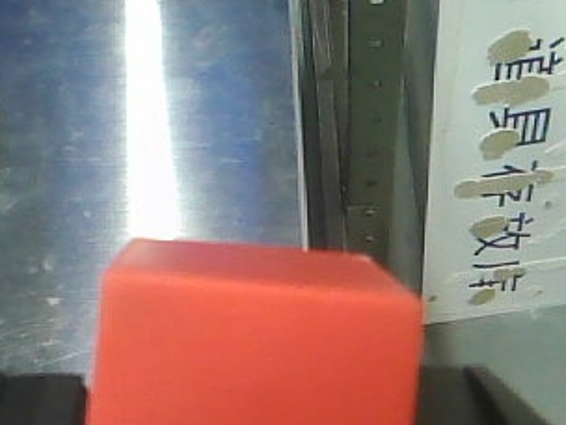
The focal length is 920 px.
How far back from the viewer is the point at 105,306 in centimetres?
9.2

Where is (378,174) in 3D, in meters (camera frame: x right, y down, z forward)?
(0.094, -0.038, 0.921)

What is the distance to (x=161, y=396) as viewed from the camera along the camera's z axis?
92 mm

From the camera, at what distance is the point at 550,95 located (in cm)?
91.0

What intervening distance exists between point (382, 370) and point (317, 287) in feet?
0.034

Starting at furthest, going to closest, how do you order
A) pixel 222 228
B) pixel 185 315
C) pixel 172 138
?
pixel 172 138, pixel 222 228, pixel 185 315

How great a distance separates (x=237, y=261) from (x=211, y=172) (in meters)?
0.262

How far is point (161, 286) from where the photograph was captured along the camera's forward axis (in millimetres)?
91

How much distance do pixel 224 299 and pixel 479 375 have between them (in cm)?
3.5

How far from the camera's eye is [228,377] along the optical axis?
3.61 inches

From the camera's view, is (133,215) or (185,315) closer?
(185,315)

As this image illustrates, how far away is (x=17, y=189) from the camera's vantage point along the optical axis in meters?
0.362

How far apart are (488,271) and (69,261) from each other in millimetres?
838

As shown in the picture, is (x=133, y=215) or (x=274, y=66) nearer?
(x=133, y=215)

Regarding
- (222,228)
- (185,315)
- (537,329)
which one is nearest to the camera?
(185,315)

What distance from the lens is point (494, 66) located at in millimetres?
871

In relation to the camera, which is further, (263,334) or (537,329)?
(537,329)

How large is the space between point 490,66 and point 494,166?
0.141 metres

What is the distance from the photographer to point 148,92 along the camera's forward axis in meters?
0.390

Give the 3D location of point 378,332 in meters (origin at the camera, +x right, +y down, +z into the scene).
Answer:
(0.009, 0.012, 0.092)

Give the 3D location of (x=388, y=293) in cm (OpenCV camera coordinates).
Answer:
(1.0, 0.8, 9.3)

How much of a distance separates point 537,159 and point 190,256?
3.017 ft

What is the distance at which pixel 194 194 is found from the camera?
35.6 cm
